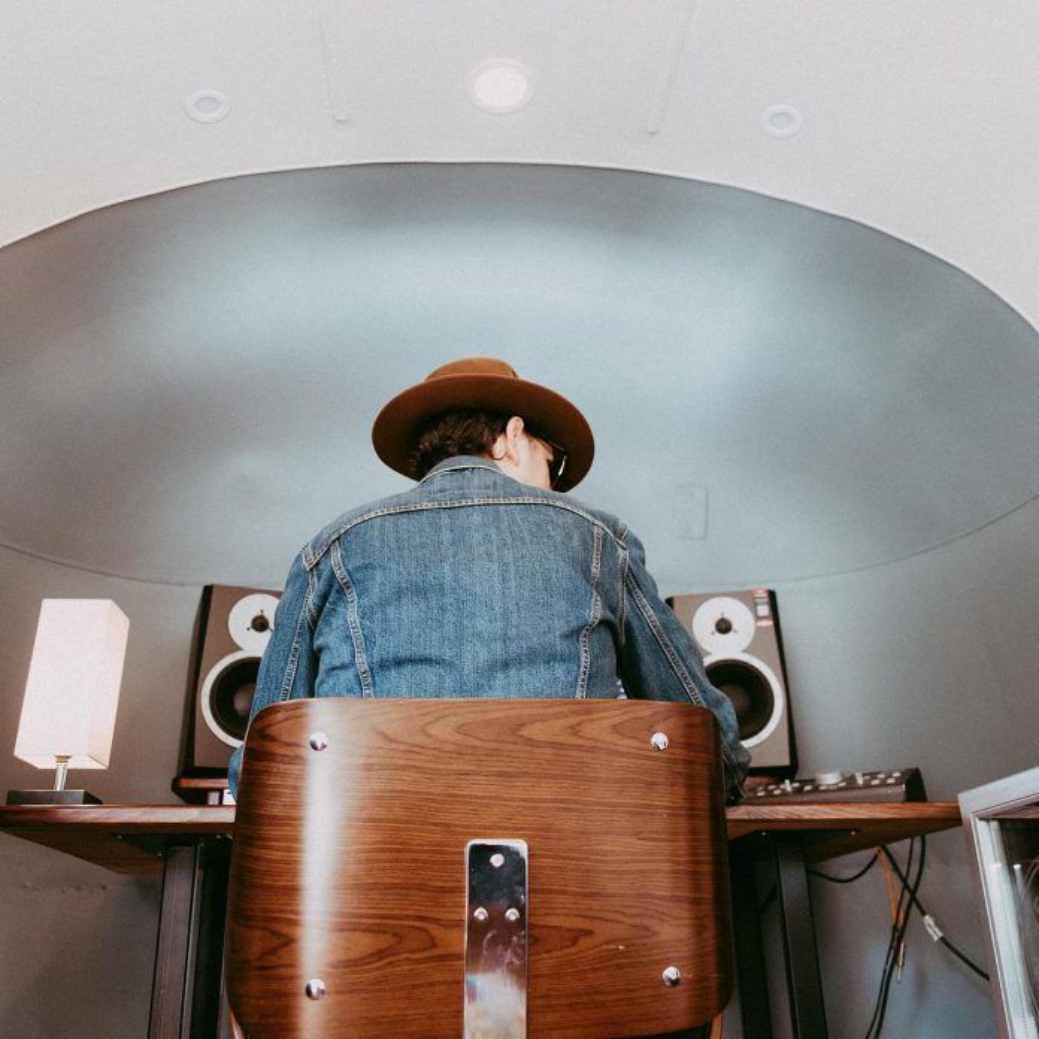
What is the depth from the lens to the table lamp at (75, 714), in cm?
191.1
